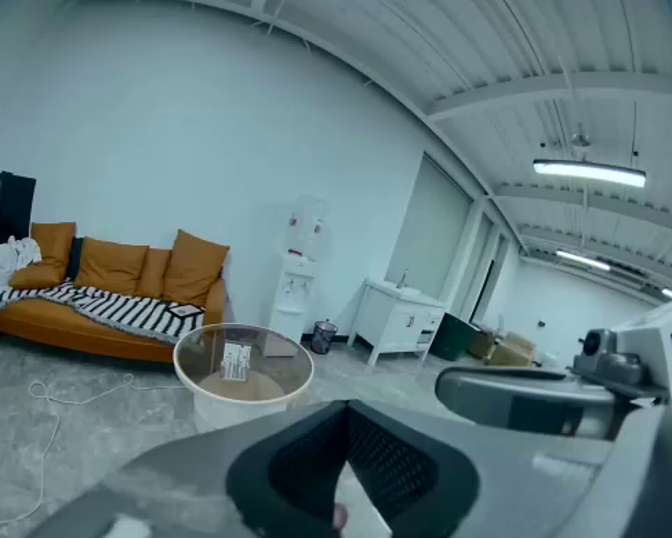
At what distance from the camera does the point at x=446, y=167 appear? (Unit: m)
=> Its depth is about 2.44 meters.
How far back from the lens is the point at x=164, y=189? (Unit: m)
=> I'd estimate 1.19 meters.
Compute the norm of the vector from the point at x=251, y=271 to the point at x=191, y=257. (Unit: m)
=> Approximately 0.47 meters.
Depth to the point at x=464, y=200, please. (Unit: m)
=> It's roughly 2.87 meters from the lens.
Range to the point at x=258, y=111? (Unit: m)
=> Around 1.36 meters.
